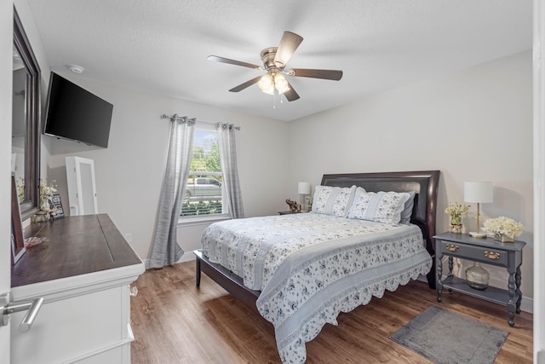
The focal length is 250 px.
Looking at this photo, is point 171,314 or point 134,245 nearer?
point 171,314

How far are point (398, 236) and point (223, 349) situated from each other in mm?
2021

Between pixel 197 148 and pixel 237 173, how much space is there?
0.81 m

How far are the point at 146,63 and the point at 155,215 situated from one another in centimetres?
214

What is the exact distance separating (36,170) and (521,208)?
14.6 feet

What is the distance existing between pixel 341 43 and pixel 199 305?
2.98 m

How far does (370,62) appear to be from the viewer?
2.81 metres

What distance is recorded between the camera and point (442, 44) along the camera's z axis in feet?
8.02

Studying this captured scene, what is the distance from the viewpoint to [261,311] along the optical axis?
1938 mm

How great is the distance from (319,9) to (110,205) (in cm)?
346

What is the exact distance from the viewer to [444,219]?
3150 millimetres

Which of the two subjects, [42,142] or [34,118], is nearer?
[34,118]

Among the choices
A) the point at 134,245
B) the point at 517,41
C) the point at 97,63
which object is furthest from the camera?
the point at 134,245

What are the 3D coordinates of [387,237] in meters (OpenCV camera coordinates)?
(1.18, 0.57, 2.60)

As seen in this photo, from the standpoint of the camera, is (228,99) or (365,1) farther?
(228,99)

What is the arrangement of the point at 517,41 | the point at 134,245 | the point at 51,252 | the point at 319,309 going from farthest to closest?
the point at 134,245, the point at 517,41, the point at 319,309, the point at 51,252

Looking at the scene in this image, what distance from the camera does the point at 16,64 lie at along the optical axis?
1.50 meters

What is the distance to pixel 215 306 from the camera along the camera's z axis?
2631 mm

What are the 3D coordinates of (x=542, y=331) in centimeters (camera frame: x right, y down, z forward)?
(41, 23, 38)

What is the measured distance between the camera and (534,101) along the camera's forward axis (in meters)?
0.38

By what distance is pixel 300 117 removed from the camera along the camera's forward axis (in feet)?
16.9

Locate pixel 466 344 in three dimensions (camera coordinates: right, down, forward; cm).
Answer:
(154, 129, 201)

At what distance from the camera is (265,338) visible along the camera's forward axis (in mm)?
2086
